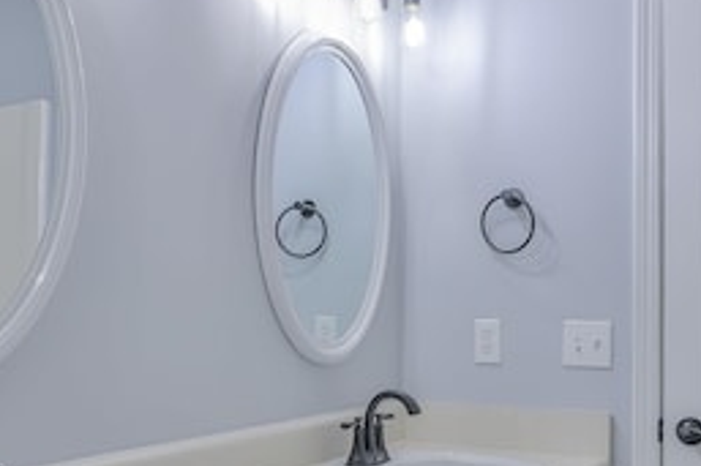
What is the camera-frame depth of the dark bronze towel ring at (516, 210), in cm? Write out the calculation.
Opposite edges: (508, 187), (508, 256)
Actual span across the view: about 17.9 cm
Apparent span = 256 - 187 = 69 px
Focal length: about 880 px
Depth = focal length * actual span / apparent span = 880 * 17.9 / 69 = 228.3 cm
